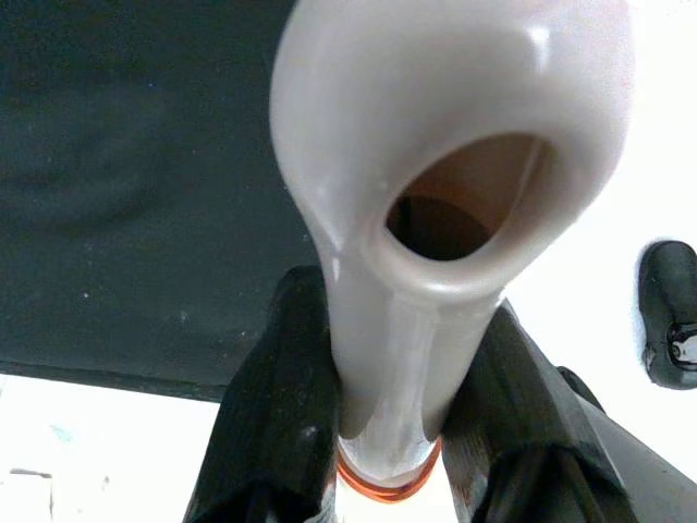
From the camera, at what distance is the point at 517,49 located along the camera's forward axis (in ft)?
0.16

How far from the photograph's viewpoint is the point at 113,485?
771 millimetres

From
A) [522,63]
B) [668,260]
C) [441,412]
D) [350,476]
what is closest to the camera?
[522,63]

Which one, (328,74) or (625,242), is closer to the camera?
(328,74)

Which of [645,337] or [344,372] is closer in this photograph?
[344,372]

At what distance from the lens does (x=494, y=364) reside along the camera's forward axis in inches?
2.52

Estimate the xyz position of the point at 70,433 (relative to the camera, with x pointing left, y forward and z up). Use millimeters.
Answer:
(498, 780, -304)

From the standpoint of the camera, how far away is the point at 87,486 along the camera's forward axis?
77.9 cm

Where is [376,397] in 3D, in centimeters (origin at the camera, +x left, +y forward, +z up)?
(-0.4, 6.6, -2.0)

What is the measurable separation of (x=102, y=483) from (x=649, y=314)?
2.992 ft

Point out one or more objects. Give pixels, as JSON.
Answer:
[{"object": "pale plastic handle", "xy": [436, 218]}]

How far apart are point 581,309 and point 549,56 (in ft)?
2.11

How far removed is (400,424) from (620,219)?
641 mm

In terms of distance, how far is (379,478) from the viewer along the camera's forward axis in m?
0.10

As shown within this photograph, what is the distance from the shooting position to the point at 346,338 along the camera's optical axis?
0.06m

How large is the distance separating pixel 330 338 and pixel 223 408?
18 millimetres

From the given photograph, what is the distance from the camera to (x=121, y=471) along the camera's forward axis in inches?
30.20

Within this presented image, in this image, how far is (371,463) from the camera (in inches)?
3.55
